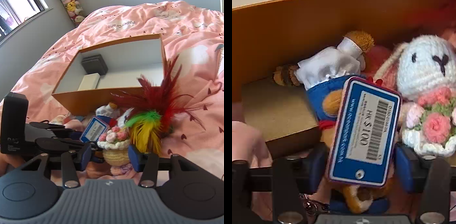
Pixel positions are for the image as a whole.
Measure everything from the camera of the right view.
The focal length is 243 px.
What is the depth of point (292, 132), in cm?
17.9
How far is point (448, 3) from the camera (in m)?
0.185
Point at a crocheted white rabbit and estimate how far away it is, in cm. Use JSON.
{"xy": [429, 68], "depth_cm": 16.2}
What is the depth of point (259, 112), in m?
0.184
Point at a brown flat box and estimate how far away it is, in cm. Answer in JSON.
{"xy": [276, 113], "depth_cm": 18.5}
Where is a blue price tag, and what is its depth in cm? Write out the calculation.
Location: (364, 133)
Edges: (355, 183), (376, 83)
Size in the image = sqrt((376 - 355)**2 + (183 - 83)**2) = 102 px
Actual size ~ 6.0 cm
Distance = focal length * actual size / size in the image = 243 * 6.0 / 102 = 14.3 cm
